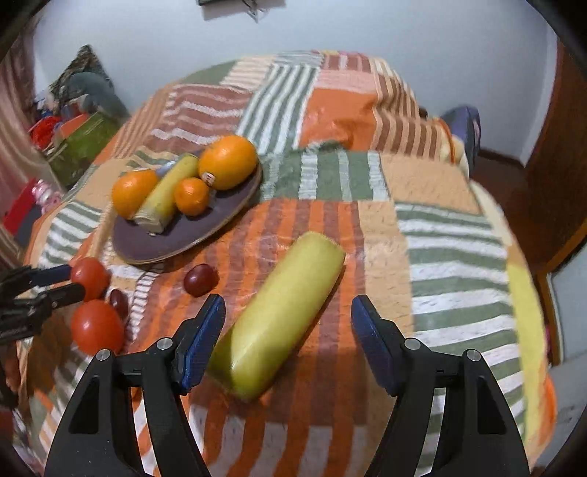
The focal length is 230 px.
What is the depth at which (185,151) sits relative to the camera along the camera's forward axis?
310mm

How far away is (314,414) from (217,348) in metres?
0.065

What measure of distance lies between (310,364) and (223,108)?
16.08 inches

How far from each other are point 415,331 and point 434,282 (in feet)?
0.127

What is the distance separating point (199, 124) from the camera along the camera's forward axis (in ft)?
1.069

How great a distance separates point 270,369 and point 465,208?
0.237m

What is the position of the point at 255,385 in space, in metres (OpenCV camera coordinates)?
(-0.016, 0.073, 0.100)

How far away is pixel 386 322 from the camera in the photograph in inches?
3.38

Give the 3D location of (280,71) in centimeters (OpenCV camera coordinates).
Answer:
(-1.3, -36.3, 37.9)

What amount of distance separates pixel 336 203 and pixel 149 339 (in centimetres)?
19.4

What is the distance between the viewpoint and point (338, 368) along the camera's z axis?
0.118 meters

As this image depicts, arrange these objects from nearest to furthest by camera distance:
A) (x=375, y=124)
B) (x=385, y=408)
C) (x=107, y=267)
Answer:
1. (x=385, y=408)
2. (x=107, y=267)
3. (x=375, y=124)

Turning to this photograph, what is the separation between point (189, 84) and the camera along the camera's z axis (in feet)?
1.153

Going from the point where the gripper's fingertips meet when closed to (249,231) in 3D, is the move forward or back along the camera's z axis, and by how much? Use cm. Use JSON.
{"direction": "forward", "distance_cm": 5.3}

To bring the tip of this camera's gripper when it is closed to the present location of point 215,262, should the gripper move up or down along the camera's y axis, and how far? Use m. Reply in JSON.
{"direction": "up", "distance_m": 0.021}

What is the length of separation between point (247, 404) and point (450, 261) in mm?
171

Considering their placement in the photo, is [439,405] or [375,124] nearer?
[439,405]

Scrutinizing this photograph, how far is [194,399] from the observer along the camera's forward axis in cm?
10.7

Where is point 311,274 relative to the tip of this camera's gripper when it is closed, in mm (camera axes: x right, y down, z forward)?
(13, -19, 0)

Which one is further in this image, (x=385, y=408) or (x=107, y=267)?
(x=107, y=267)

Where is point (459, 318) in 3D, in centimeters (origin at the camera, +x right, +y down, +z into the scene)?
(12.3, 5.4, 12.0)

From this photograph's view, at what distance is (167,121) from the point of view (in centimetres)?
32.9

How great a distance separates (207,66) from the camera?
0.904 meters

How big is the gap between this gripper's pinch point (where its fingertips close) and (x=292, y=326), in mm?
15

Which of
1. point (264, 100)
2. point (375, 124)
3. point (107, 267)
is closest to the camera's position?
point (107, 267)

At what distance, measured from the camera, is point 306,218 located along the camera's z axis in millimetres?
188

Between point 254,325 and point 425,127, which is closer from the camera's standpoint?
point 254,325
